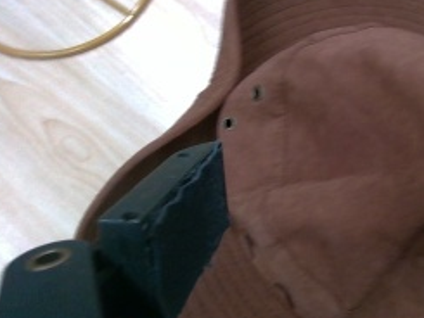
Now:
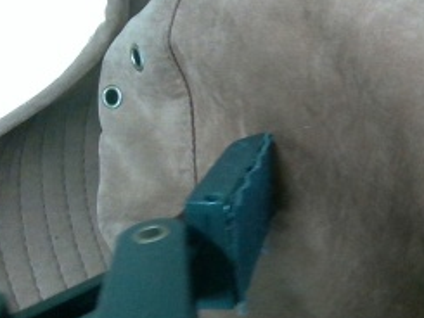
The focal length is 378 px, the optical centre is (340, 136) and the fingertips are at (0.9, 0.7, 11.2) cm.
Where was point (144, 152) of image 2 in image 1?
[249, 156]
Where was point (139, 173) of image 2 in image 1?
[245, 169]
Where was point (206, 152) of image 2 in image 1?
[294, 151]
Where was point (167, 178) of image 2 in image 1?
[263, 171]
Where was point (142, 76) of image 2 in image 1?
[256, 105]
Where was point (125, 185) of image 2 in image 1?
[236, 177]
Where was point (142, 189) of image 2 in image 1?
[247, 179]
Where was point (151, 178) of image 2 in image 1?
[253, 172]
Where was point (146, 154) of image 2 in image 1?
[250, 157]
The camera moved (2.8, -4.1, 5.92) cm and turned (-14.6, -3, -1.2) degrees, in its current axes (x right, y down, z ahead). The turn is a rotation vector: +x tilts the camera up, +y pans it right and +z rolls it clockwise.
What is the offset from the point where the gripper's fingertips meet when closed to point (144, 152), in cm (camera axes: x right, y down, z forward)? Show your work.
Match in image 1: (249, 156)
Lens distortion: small
With the camera's turn undone = (249, 156) rotated by (14.6, 3, 1.2) degrees = (269, 57)
Parallax in x = 269 - 144 = 125 px
Pixels from centre = 269 - 340 = -71 px
Depth = (focal length · move right - pixels from centre · move ahead) / parallax = (378 · 2.8 - (-71) · 5.92) / 125 = (1058.4 - (-420.32)) / 125 = 1478.72 / 125 = 11.8 cm
Right of the camera = (x - centre x) · depth / focal length = (144 - 340) · 11.8 / 378 = -6.1 cm
Down from the camera = (y - centre y) · depth / focal length = (152 - 136) · 11.8 / 378 = 0.5 cm
From the fingertips = (right, down, depth) - fingertips = (-6.1, 0.5, 11.8) - (0.9, 0.7, 11.2) = (-7.0, -0.2, 0.6) cm
Would closing now pinch that exact spot? no
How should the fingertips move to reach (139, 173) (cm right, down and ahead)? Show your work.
Match in image 1: (245, 169)
Lens distortion: small
With the camera's turn undone = (245, 169) rotated by (14.6, 3, 1.2) degrees = (265, 70)
Parallax in x = 265 - 139 = 126 px
Pixels from centre = 265 - 340 = -75 px
Depth = (focal length · move right - pixels from centre · move ahead) / parallax = (378 · 2.8 - (-75) · 5.92) / 126 = (1058.4 - (-444)) / 126 = 1502.4 / 126 = 11.9 cm
Right of the camera = (x - centre x) · depth / focal length = (139 - 340) · 11.9 / 378 = -6.3 cm
Down from the camera = (y - centre y) · depth / focal length = (173 - 136) · 11.9 / 378 = 1.2 cm
From the fingertips = (right, down, depth) - fingertips = (-6.3, 1.2, 11.9) - (0.9, 0.7, 11.2) = (-7.2, 0.5, 0.7) cm
Would closing now pinch that exact spot? no
